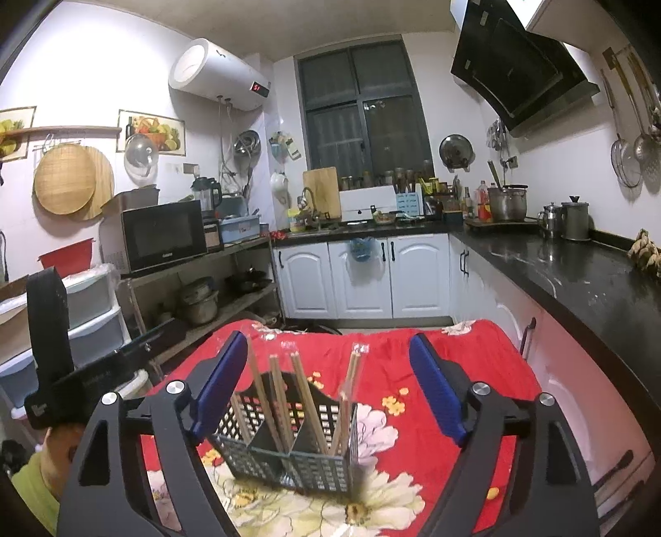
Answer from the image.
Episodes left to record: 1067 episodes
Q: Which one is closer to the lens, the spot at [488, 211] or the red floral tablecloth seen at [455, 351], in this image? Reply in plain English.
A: The red floral tablecloth seen at [455, 351] is closer to the camera.
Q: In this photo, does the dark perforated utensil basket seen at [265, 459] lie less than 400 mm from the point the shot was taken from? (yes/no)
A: Yes
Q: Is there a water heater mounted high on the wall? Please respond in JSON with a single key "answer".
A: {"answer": "yes"}
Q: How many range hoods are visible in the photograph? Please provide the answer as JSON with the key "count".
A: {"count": 1}
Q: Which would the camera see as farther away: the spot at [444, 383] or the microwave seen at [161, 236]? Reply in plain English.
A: That would be the microwave seen at [161, 236].
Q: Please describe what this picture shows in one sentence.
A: A kitchen with white cabinets and dark countertops is seen from behind a pair of gripper jaws, with a dark basket of wooden sticks or chopsticks standing on a red floral tablecloth in the foreground.
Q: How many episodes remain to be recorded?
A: 1067 episodes
